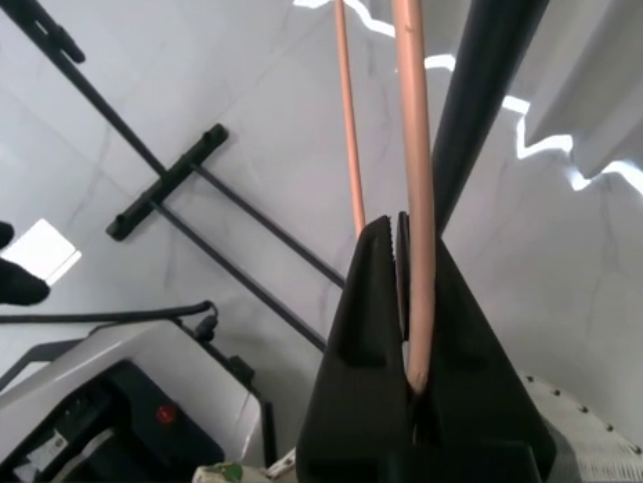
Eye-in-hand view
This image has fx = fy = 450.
**Depth reading at the surface at [557, 269]? Give it in inches. Tell me briefly.**
About 41.6 inches.

**Depth reading at the surface at [303, 69]? Give it in inches. Tell me briefly.**
About 51.7 inches.

**Depth reading at the surface at [520, 140]? Give it in inches. Tell me briefly.**
About 45.4 inches.

**Depth reading at the surface at [302, 163]? Give it in inches. Tell me briefly.**
About 48.0 inches.

**Depth reading at the surface at [212, 158]? Give it in inches. Tell me briefly.**
About 49.5 inches.

**Depth reading at the surface at [327, 183]? Give it in inches. Tell me briefly.**
About 47.0 inches.

**How far back from the lens is the surface at [260, 450]? Give it in inches. Tell me briefly.**
Close to 30.3 inches.

